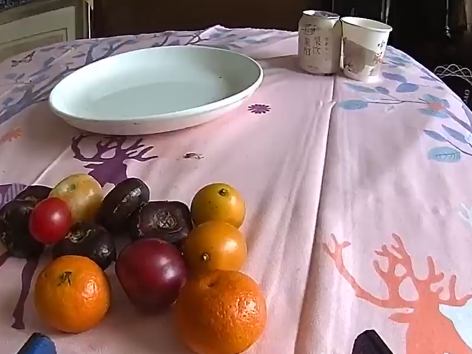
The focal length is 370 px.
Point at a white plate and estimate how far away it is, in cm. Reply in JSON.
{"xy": [149, 89], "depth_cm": 45.3}
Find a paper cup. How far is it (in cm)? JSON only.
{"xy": [365, 36], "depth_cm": 41.1}
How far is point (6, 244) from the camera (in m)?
0.24
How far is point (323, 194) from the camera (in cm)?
28.3
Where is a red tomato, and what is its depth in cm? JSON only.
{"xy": [49, 225], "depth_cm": 22.7}
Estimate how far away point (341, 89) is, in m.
0.44
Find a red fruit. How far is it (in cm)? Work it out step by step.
Location: (152, 273)
Edge pixels: (136, 241), (169, 306)
Apparent span = sqrt((169 - 136)**2 + (306 - 241)**2) = 73 px
Actual span ~ 4.1 cm
Distance = focal length * actual span / apparent span = 370 * 4.1 / 73 = 20.8 cm
